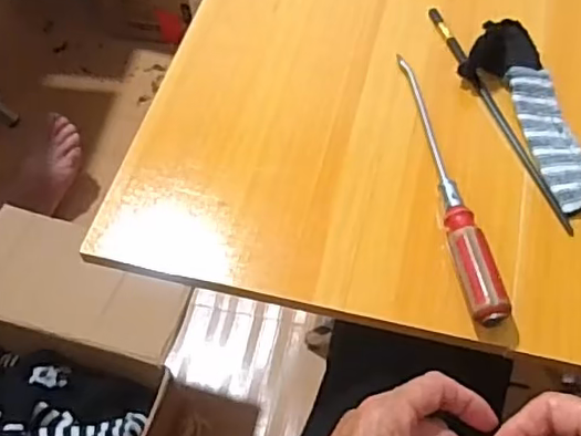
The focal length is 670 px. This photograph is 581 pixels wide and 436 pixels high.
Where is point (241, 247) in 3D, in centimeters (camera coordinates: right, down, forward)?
(-3.4, 2.1, 46.8)

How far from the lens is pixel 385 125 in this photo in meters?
0.52

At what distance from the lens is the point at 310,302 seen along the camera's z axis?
0.44 metres

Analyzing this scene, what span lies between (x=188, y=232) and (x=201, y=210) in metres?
0.02

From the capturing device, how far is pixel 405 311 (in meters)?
0.44

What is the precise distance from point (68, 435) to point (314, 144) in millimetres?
385

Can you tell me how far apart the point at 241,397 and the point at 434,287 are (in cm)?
56.4

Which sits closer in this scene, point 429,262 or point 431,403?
point 431,403

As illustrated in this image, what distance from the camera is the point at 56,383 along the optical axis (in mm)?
721

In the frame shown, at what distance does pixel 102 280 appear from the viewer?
0.75m

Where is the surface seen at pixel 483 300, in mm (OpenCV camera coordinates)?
(119, 51, 409)

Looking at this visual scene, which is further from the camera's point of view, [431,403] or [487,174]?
[487,174]

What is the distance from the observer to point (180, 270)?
0.45m

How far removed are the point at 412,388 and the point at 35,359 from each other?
21.19 inches

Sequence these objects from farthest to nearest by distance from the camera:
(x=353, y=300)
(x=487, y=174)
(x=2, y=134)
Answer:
1. (x=2, y=134)
2. (x=487, y=174)
3. (x=353, y=300)

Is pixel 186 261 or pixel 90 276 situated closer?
pixel 186 261

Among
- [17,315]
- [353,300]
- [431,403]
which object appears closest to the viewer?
[431,403]

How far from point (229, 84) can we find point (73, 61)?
89.0cm

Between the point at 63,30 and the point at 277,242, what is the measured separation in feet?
3.40

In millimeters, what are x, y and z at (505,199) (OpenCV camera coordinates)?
(155, -13, 481)

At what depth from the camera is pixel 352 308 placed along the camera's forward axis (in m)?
0.44

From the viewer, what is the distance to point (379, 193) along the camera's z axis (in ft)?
1.60

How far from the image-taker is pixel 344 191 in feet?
1.61
